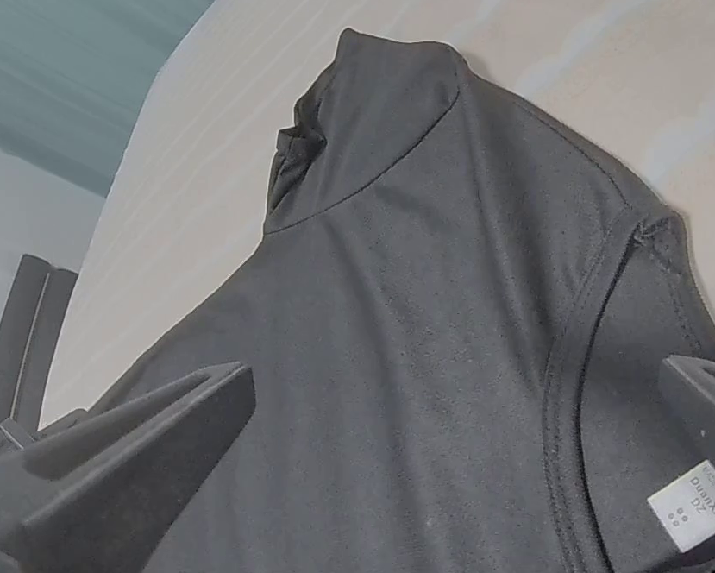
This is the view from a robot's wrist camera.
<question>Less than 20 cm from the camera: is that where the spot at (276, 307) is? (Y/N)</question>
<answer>N</answer>
